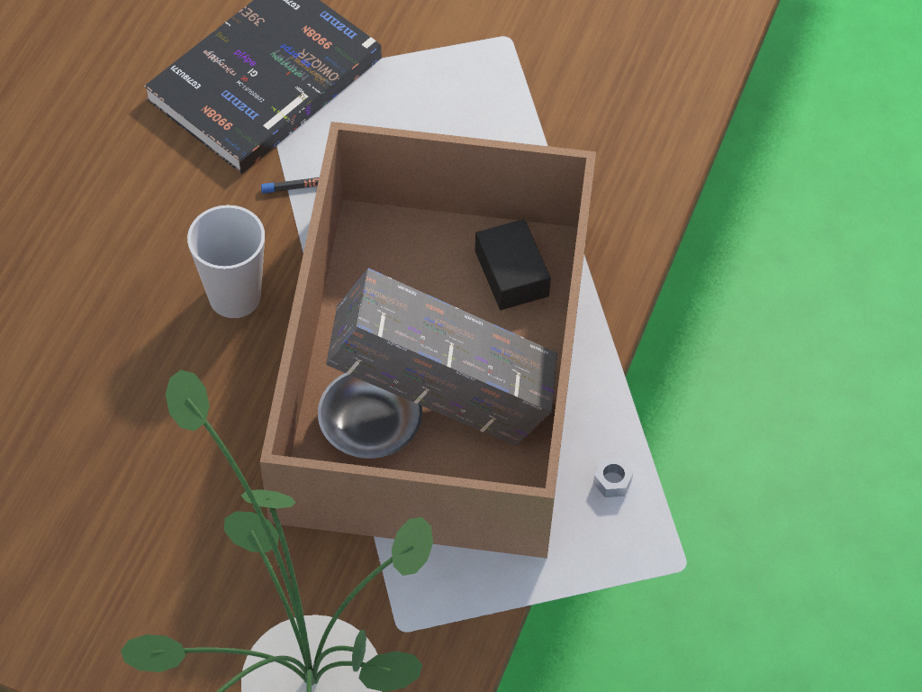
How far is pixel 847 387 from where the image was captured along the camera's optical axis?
108.93 inches

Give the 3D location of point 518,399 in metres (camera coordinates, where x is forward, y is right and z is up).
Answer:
(1.862, 0.052, -0.049)

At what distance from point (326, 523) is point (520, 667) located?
0.75 meters

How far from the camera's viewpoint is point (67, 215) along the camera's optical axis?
2065 millimetres

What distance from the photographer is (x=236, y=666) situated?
181.1 centimetres

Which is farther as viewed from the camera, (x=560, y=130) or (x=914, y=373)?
(x=914, y=373)

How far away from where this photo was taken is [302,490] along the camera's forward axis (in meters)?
1.82

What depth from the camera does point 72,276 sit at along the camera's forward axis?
2026 millimetres

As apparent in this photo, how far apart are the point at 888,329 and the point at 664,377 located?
0.33 m

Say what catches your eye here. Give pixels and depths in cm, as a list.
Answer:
- box (512,264): 199.5 cm

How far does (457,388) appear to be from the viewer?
6.099 feet

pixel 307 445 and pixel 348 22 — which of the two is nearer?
pixel 307 445

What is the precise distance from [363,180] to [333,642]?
53.3 cm

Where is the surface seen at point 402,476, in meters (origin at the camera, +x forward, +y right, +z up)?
(1.777, -0.051, -0.114)

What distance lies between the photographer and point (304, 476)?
5.888 ft

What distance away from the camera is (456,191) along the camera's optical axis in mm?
2037

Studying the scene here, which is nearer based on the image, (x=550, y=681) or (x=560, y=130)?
(x=560, y=130)

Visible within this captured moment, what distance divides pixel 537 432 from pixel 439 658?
0.811 ft
